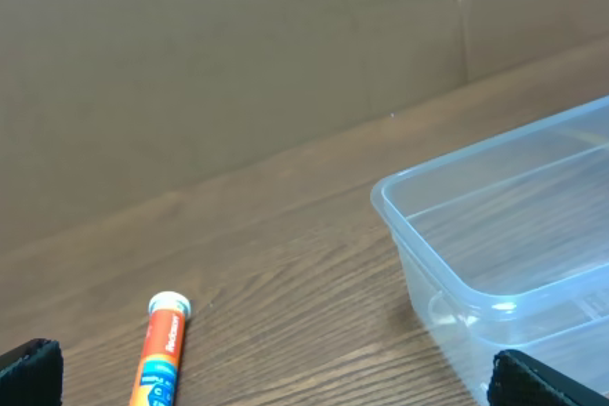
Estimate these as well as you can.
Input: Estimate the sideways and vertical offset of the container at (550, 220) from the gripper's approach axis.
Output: 22.1 centimetres right; 9.4 centimetres down
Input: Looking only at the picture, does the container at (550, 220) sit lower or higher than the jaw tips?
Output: higher
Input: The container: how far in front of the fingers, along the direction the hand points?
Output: 24.7 centimetres
